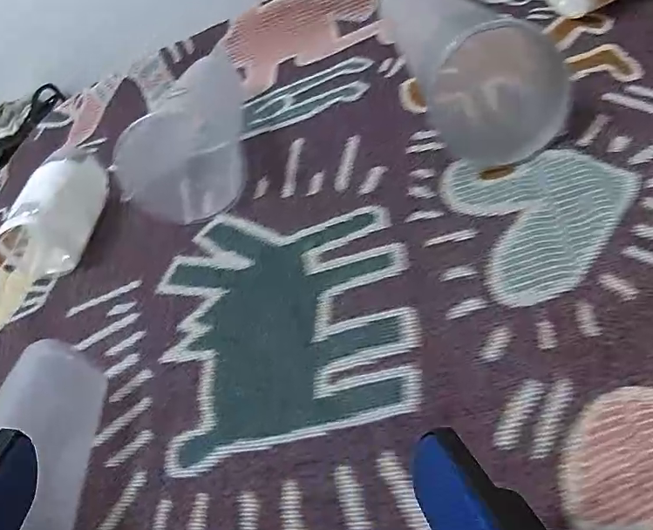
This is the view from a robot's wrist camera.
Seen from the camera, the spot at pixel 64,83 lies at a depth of 72 inches.
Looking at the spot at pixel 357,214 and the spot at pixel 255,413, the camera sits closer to the spot at pixel 255,413.
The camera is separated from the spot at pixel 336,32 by 19 inches.
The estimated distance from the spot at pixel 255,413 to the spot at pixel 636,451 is 7 inches.
